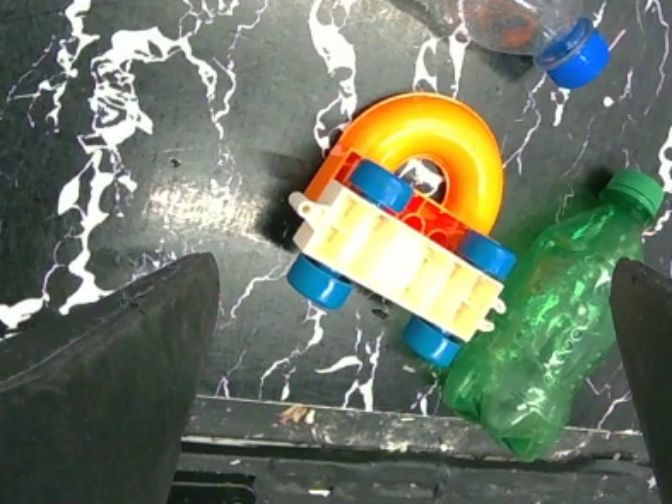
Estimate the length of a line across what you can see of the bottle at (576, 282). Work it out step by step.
Physical span ≈ 15.8 cm
Edge pixels: (487, 431), (642, 173)
Span in the image = √((642 - 487)² + (431 - 173)²) = 301 px
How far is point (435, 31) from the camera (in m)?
0.32
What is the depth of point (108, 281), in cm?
28.7
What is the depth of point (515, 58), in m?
0.34
